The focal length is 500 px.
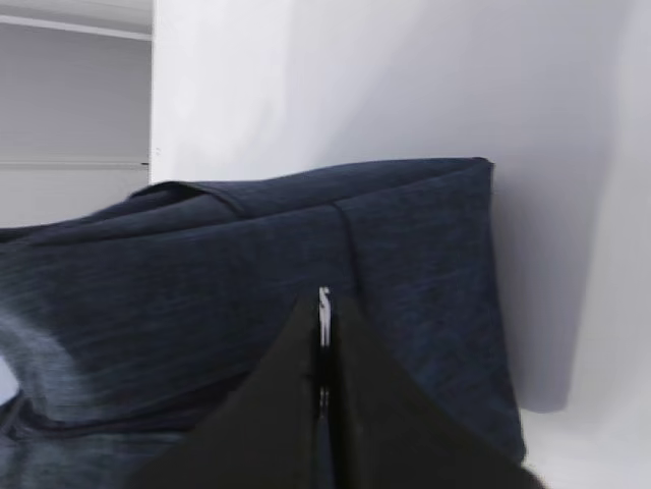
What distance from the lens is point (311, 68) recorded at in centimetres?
34.2

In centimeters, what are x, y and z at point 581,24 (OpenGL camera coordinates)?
(9.3, 7.4, -18.5)

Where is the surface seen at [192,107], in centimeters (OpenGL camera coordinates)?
(-15.2, 13.4, -56.5)

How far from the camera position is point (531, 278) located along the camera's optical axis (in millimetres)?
205

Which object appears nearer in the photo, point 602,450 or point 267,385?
point 267,385

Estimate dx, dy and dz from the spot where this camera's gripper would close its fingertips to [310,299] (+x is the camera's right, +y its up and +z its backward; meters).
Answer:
(-0.003, 0.009, 0.006)

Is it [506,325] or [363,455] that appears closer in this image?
[363,455]

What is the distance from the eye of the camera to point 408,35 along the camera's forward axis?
10.25 inches

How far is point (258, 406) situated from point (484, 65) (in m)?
0.192

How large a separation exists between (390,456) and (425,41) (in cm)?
22.7

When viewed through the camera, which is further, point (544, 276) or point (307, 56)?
point (307, 56)

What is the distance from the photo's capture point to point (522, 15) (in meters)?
0.204

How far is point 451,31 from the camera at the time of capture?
23.5 cm

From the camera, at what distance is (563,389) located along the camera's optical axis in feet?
0.643

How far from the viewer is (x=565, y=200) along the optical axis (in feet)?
0.627

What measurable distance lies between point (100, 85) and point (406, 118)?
2.747 feet

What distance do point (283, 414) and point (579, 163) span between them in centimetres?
15.9

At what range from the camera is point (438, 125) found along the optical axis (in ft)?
0.802

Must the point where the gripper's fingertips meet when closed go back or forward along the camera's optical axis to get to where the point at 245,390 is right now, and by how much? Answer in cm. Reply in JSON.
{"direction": "back", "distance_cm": 4.2}

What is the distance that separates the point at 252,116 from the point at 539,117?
0.276 meters

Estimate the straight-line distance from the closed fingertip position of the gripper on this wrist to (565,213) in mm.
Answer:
119

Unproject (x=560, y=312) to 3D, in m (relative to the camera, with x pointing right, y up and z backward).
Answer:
(0.090, -0.033, -0.195)

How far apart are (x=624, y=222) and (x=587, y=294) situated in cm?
3.0

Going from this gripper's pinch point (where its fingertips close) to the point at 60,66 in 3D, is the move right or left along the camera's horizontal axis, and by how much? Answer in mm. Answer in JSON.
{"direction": "left", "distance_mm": 470}

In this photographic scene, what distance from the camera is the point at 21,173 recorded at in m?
0.907

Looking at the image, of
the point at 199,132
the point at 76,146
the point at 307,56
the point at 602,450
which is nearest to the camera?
the point at 602,450

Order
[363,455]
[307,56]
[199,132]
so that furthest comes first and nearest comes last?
[199,132] → [307,56] → [363,455]
